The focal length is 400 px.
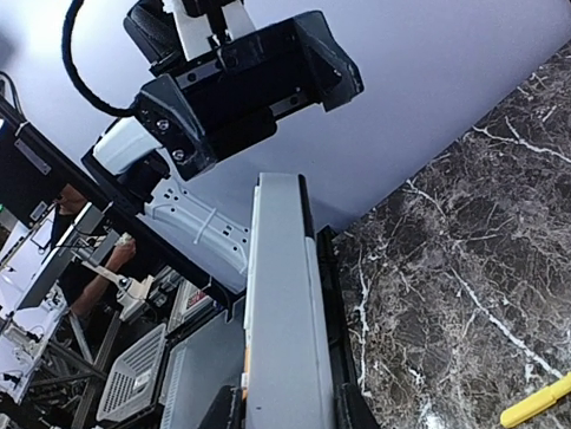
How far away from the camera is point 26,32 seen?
619 millimetres

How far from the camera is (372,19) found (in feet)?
2.078

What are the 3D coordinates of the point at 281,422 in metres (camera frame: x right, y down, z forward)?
(-0.001, 0.047, 0.083)

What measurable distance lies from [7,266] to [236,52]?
4.140 metres

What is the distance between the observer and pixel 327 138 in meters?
0.739

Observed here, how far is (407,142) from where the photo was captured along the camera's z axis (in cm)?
73.8

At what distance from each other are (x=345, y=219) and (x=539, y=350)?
20.45 inches

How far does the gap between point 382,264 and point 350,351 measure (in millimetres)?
155

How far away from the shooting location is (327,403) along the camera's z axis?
0.089m

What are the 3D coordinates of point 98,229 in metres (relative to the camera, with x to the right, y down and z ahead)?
(-0.477, 0.042, 0.959)

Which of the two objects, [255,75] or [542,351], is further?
[542,351]

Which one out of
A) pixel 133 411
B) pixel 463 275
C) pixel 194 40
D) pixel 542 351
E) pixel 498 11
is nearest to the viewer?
pixel 133 411

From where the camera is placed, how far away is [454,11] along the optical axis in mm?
620

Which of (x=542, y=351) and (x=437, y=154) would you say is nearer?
(x=542, y=351)

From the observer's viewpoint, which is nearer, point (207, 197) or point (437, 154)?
point (437, 154)

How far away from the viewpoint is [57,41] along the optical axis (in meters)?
0.634

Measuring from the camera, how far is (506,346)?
1.234ft

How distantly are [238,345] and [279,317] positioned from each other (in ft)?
2.348

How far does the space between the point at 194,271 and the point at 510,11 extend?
846 millimetres

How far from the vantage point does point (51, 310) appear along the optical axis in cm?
333.6

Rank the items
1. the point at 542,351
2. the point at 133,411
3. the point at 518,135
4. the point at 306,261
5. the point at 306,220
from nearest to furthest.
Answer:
the point at 133,411 < the point at 306,261 < the point at 306,220 < the point at 542,351 < the point at 518,135

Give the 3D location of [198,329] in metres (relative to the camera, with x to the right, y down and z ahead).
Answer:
(-0.215, 0.285, 0.965)

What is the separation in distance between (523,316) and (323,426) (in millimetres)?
397
